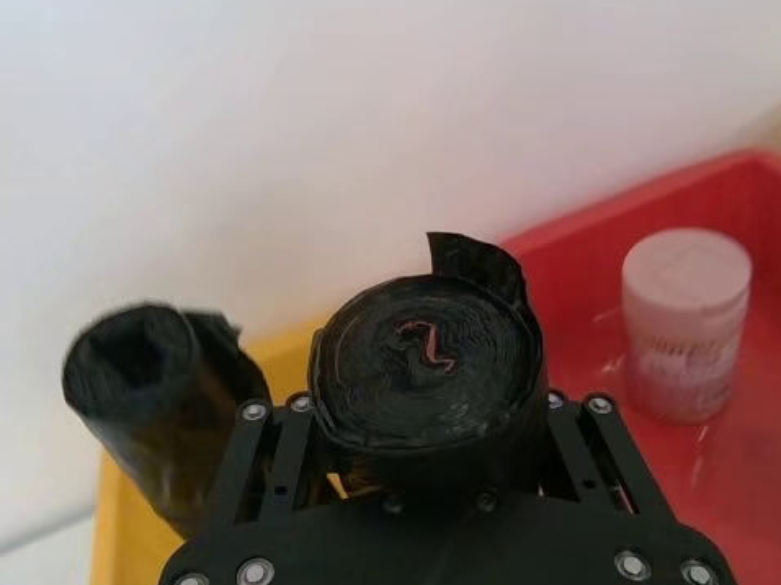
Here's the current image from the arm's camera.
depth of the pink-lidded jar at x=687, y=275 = 10.9 in.
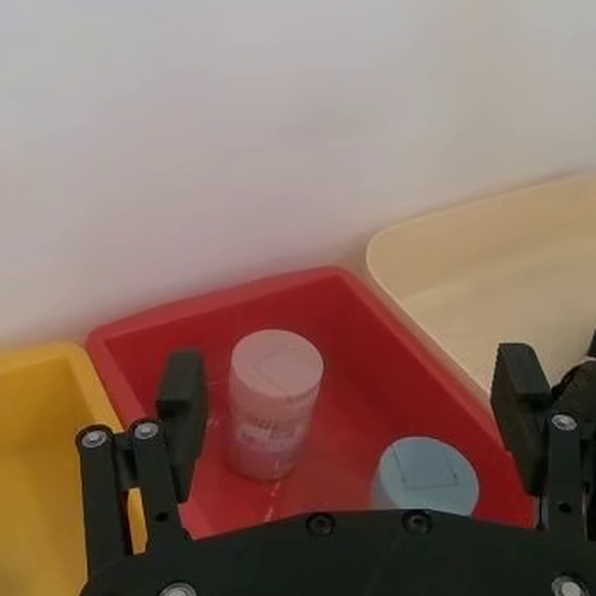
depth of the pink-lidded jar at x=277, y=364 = 14.8 in.
